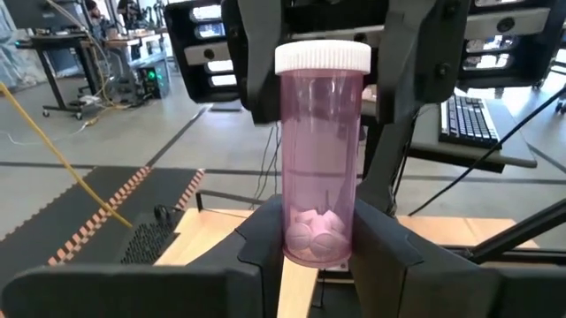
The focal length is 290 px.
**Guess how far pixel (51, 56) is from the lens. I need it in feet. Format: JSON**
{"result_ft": 12.3}

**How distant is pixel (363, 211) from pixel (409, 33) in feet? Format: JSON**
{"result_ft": 0.2}

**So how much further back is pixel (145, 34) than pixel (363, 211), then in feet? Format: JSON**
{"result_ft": 13.4}

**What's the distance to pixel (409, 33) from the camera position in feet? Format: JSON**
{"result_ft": 0.3}

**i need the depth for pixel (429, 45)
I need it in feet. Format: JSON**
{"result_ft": 0.4}

